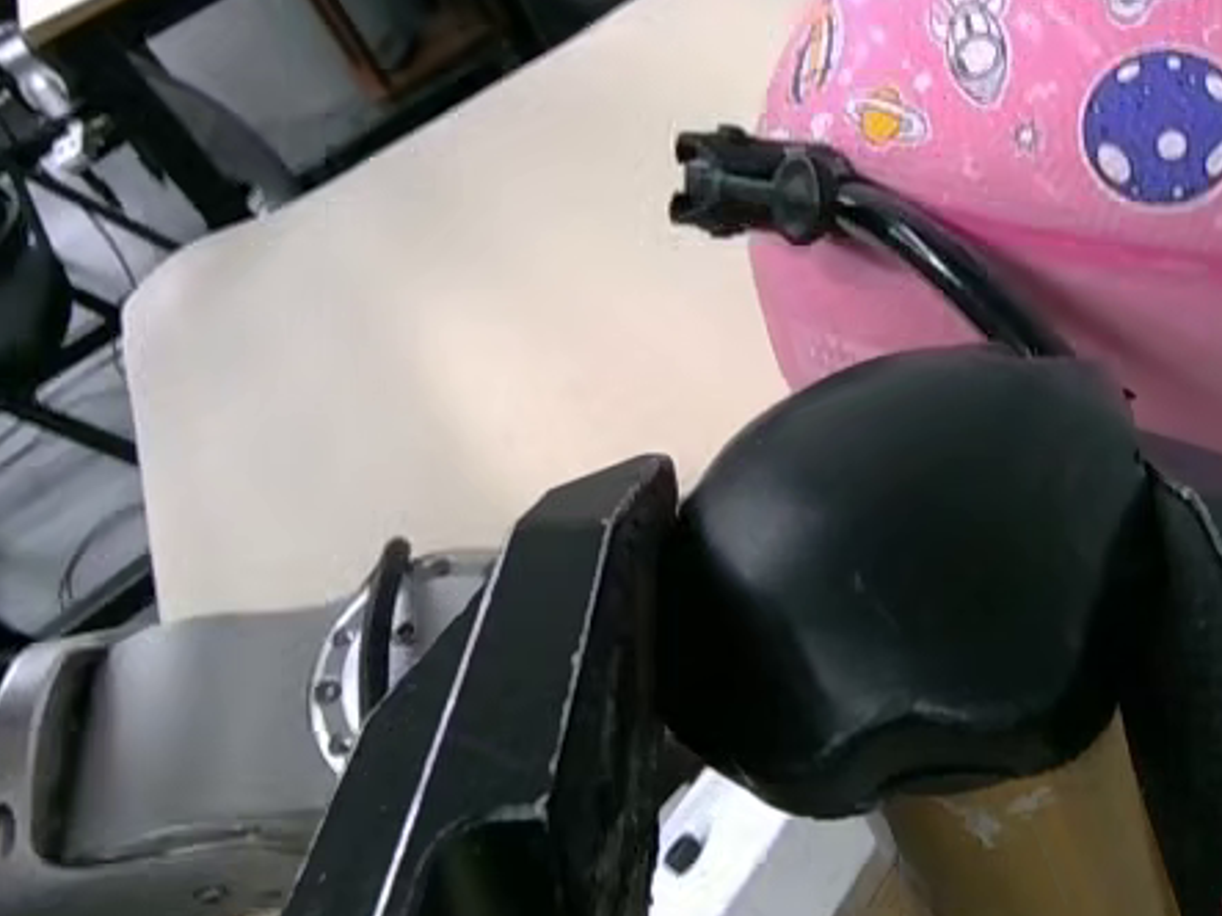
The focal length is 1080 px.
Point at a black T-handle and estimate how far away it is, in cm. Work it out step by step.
Position in the image: (903, 561)
Opposite edges: (708, 760), (1116, 711)
Size in the image = sqrt((1116 - 708)**2 + (760 - 711)**2) = 411 px
Physical size ~ 3.0 cm
Distance from the camera = focal length * physical size / size in the image = 1080 * 3.0 / 411 = 7.9 cm
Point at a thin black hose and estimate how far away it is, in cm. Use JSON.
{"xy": [936, 252], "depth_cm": 15.8}
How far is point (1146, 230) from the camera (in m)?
0.168
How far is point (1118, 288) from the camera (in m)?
0.172
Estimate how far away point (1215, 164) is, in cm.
16.5
